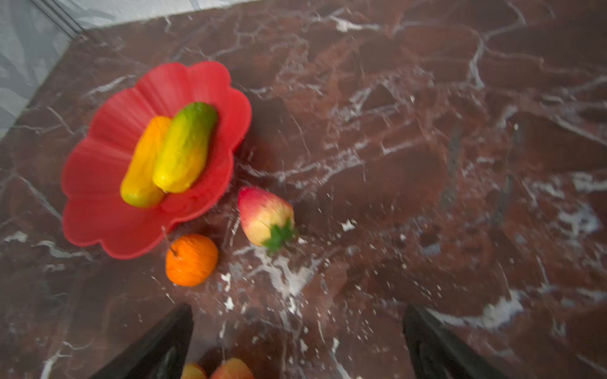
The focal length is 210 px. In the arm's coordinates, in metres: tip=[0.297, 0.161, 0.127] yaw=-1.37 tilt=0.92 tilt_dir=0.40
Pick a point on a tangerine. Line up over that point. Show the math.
Tangerine: at (193, 254)
Spot straight below the gripper: (325, 303)
Gap right in the image ≈ -0.121 m
Gap up in the image ≈ 0.040 m
Image right, in the arm's axes = (cos(yaw), sin(yaw)) = (cos(-1.37), sin(-1.37)) = (0.199, -0.980)
Image up, in the arm's axes = (-sin(yaw), cos(yaw)) = (0.980, 0.199)
Move = gap right × image right + gap up × image up = -0.121 × (0.199, -0.980) + 0.040 × (0.980, 0.199) = (0.015, 0.127) m
Goal = tip + move = (0.297, 0.161) + (0.015, 0.127) = (0.312, 0.288) m
Length of the move = √(0.015² + 0.127²) = 0.128 m
Lined up to begin with (within 0.02 m)? 0.128 ≥ 0.02, so no
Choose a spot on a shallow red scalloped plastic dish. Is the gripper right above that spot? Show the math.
Shallow red scalloped plastic dish: at (102, 220)
Spot straight below the gripper: (325, 303)
Gap right in the image ≈ -0.255 m
Gap up in the image ≈ 0.084 m
Image right, in the arm's axes = (cos(yaw), sin(yaw)) = (cos(-1.37), sin(-1.37)) = (0.199, -0.980)
Image up, in the arm's axes = (-sin(yaw), cos(yaw)) = (0.980, 0.199)
Move = gap right × image right + gap up × image up = -0.255 × (0.199, -0.980) + 0.084 × (0.980, 0.199) = (0.032, 0.267) m
Goal = tip + move = (0.297, 0.161) + (0.032, 0.267) = (0.329, 0.428) m
Length of the move = √(0.032² + 0.267²) = 0.269 m
Lined up (within 0.02 m)? 0.269 ≥ 0.02, so no
